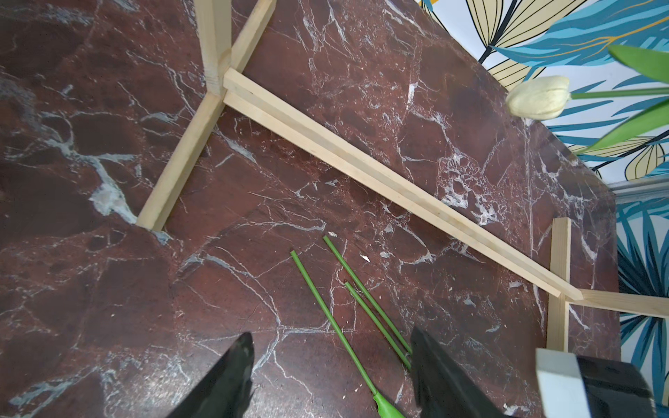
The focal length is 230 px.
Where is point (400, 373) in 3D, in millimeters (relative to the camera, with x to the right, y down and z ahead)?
(79, 184, 278)

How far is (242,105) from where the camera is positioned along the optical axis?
0.23 m

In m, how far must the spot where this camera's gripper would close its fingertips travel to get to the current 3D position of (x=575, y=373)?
0.15

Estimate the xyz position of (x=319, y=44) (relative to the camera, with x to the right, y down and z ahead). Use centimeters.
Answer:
(-1.9, -19.9, 30.3)

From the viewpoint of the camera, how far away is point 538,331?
0.39 metres

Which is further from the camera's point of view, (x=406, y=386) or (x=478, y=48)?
(x=478, y=48)

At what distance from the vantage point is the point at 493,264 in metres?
0.37

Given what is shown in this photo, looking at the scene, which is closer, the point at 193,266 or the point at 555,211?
the point at 193,266

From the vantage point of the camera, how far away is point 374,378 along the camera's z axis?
0.26 metres

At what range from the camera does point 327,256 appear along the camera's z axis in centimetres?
26.3

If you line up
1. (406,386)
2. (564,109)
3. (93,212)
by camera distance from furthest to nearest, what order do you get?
(564,109), (406,386), (93,212)

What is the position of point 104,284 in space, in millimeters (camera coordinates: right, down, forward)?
(-182, 57, 186)

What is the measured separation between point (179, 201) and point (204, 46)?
123 millimetres

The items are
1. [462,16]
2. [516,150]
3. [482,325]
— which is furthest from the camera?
[516,150]

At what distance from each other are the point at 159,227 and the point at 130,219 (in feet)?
0.08

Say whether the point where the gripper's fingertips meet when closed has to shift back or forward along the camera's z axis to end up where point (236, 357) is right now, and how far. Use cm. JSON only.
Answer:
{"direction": "back", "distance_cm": 1.8}

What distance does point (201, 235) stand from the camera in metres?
0.22

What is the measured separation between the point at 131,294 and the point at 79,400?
7.1 cm

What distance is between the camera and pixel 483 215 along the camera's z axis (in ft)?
1.25

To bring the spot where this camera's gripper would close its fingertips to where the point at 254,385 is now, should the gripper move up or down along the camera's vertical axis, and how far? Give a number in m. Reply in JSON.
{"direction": "down", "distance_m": 0.103}

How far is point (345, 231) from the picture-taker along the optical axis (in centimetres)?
27.7

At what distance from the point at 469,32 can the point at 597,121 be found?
340mm

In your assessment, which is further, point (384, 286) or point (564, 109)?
point (564, 109)

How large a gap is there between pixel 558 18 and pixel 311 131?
0.47 m

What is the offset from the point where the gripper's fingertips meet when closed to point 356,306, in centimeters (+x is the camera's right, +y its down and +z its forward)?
(2.6, 5.5, 17.3)

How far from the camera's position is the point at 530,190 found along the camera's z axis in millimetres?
446

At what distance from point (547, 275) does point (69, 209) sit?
56.0cm
